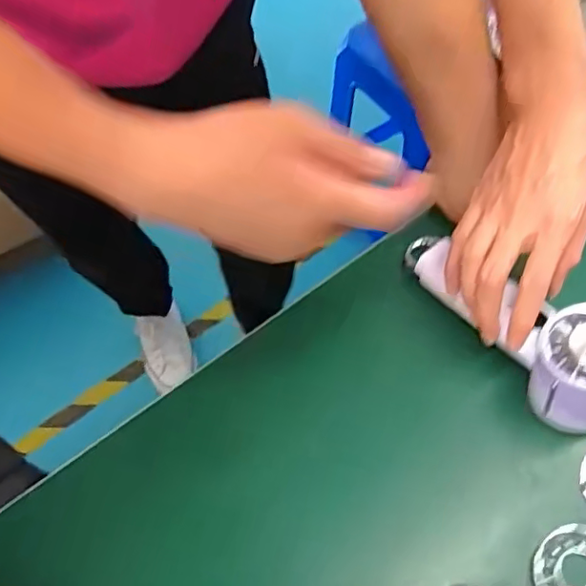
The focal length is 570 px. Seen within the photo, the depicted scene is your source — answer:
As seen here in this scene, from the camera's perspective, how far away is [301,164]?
0.31 meters

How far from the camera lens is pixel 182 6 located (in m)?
0.53

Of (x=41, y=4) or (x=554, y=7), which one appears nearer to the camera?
(x=554, y=7)

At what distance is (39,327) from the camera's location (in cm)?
119.5

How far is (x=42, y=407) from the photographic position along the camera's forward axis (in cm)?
117.5

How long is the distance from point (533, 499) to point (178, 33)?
0.49 meters

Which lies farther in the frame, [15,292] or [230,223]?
[15,292]

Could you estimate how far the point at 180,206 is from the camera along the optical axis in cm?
32.5

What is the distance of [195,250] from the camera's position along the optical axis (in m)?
1.25

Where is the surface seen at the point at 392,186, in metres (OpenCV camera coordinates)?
(0.058, -0.059, 0.327)

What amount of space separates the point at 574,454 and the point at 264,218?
0.858ft

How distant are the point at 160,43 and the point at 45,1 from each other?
4.12 inches

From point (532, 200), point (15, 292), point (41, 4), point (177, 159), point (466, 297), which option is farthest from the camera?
point (15, 292)

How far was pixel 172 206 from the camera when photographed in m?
0.33

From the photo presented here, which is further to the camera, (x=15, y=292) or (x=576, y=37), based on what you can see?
(x=15, y=292)

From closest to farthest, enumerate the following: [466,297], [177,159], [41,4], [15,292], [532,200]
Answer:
[177,159] → [532,200] → [466,297] → [41,4] → [15,292]

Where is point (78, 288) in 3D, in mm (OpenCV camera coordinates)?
(-418, 2, 1218)

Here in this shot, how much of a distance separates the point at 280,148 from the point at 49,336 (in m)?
1.02

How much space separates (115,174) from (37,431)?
984 millimetres

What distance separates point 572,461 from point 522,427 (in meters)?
0.04

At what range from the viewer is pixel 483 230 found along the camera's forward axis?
14.58 inches

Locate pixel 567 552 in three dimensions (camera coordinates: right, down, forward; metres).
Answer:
(0.173, 0.163, 0.318)

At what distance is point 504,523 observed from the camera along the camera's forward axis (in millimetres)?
368
